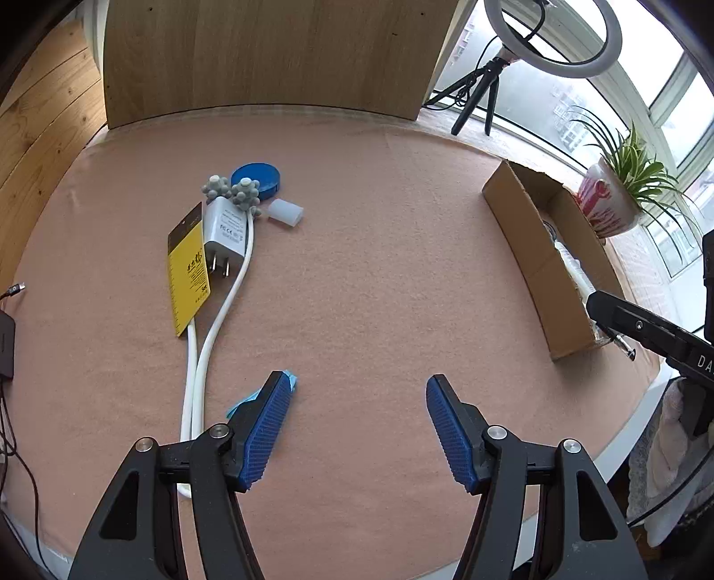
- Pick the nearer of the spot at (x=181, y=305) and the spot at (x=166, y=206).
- The spot at (x=181, y=305) is the nearer one.
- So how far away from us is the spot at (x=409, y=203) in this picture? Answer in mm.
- 288 mm, roughly.
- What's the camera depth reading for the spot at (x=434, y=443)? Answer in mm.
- 184 mm, roughly.
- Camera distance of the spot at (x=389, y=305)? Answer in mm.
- The depth is 225 mm.
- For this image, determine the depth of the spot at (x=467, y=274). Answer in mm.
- Its depth is about 264 mm.
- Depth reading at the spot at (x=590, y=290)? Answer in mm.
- Its depth is about 240 mm.
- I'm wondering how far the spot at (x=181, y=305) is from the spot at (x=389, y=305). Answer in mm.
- Estimated: 164 mm.
